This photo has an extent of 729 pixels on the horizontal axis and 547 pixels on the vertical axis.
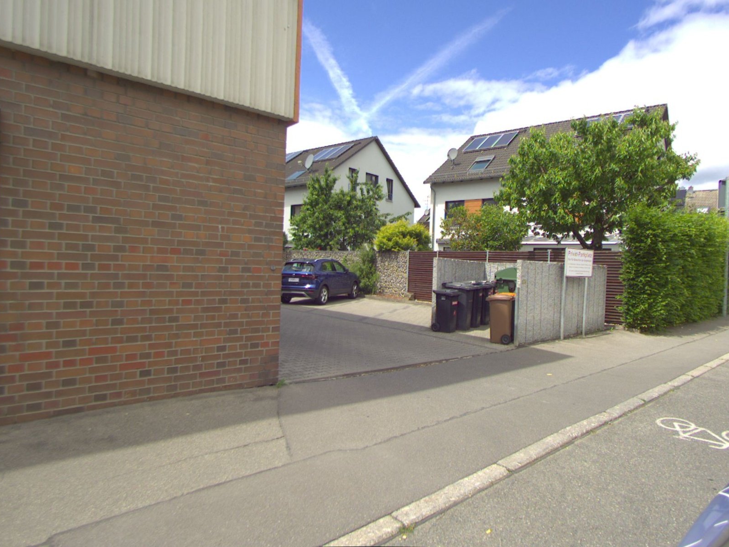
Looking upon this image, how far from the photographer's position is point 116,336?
4273 mm

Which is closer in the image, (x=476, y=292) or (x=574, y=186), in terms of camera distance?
(x=476, y=292)

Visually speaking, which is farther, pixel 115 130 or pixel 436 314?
pixel 436 314

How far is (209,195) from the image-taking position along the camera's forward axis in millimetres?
4763

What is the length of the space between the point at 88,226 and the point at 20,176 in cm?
61

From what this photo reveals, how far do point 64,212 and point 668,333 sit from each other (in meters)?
12.0

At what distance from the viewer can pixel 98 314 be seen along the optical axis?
418 cm

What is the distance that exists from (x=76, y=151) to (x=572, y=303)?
947 centimetres

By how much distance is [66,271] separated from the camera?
13.2ft

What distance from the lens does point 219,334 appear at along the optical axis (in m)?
4.87

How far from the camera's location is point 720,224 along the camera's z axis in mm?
12616

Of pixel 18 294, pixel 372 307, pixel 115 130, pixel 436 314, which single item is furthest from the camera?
pixel 372 307

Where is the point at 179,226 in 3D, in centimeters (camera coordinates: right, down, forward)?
(-186, -45, 457)

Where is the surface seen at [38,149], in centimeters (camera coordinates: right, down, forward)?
(-276, -101, 386)

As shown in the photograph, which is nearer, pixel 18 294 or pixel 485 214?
pixel 18 294

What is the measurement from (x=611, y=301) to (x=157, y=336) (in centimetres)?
1120

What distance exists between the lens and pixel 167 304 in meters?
4.54

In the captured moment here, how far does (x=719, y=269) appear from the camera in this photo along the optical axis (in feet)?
45.4

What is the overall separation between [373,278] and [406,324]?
7.91 meters

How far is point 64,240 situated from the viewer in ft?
13.0

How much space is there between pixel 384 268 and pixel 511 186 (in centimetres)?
612

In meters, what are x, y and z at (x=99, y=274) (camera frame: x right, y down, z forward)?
(-2.43, 0.01, 4.17)

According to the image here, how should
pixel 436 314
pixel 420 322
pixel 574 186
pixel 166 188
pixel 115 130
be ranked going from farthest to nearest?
1. pixel 574 186
2. pixel 420 322
3. pixel 436 314
4. pixel 166 188
5. pixel 115 130
